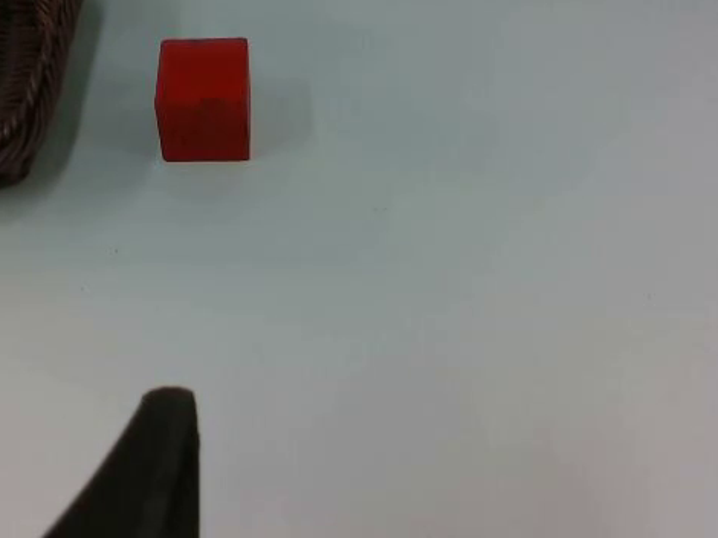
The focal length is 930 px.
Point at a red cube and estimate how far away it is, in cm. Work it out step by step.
Pixel: (203, 72)
Endpoints: (202, 40), (202, 161)
Span in pixels = 161 − 40 = 121 px
Physical span ≈ 6.6 cm
Depth = focal length × physical span ÷ span in pixels = 930 × 6.6 ÷ 121 = 50.7 cm
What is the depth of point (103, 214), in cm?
49.8
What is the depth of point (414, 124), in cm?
53.2
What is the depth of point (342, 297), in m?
0.458
